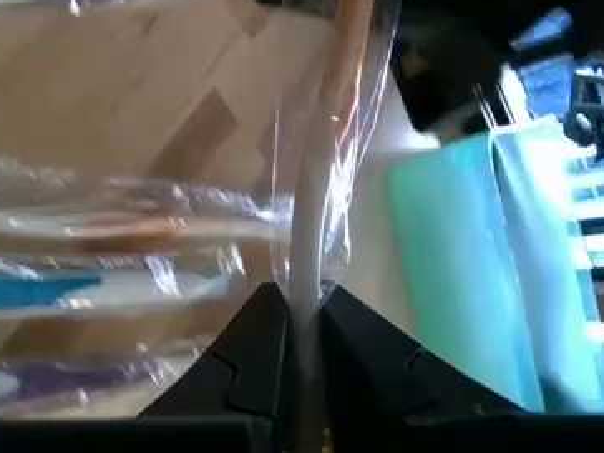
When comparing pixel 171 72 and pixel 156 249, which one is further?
pixel 171 72

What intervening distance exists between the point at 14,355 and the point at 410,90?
6.51 inches

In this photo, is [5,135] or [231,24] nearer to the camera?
[5,135]

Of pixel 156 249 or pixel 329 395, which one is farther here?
pixel 156 249

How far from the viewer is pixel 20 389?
14.3 centimetres

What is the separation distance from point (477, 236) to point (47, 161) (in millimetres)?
234

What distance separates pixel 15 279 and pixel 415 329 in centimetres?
25.7

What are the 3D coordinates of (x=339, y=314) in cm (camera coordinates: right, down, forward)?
(0.6, 1.4, 8.9)

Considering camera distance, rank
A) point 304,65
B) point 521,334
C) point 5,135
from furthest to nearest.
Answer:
point 521,334 → point 304,65 → point 5,135

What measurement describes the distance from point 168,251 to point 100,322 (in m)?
0.035

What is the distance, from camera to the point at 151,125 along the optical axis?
0.198 m

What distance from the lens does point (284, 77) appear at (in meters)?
0.271

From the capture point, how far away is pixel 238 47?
24.3cm

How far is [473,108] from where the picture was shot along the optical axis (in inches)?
7.08

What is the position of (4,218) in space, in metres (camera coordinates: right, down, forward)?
(-0.084, -0.002, 0.145)

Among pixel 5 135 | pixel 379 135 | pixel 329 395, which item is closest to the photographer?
pixel 329 395

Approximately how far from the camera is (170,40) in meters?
0.211

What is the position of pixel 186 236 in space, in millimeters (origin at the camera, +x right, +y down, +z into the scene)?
(-43, 4, 196)

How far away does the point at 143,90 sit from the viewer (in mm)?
197

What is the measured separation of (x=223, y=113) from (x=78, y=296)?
4.16 inches

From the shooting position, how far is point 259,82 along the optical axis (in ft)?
0.833

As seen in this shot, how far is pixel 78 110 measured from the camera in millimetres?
173
